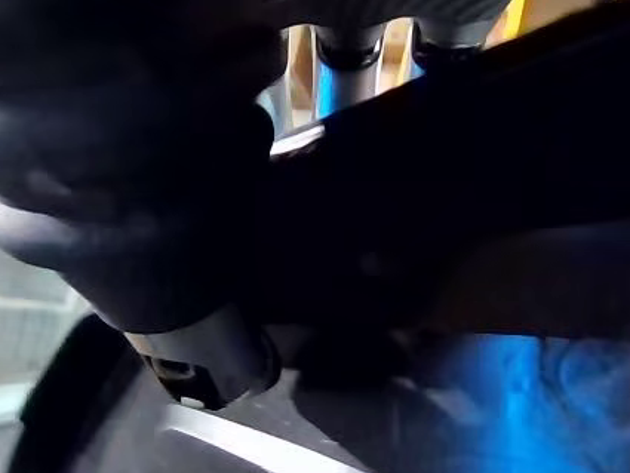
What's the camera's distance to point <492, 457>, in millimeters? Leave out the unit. 85
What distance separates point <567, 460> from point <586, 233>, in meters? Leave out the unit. 0.048
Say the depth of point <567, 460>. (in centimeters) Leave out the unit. 8.5
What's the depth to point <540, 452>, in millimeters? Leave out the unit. 85
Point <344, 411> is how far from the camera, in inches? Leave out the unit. 4.1
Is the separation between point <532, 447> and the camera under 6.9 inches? Yes
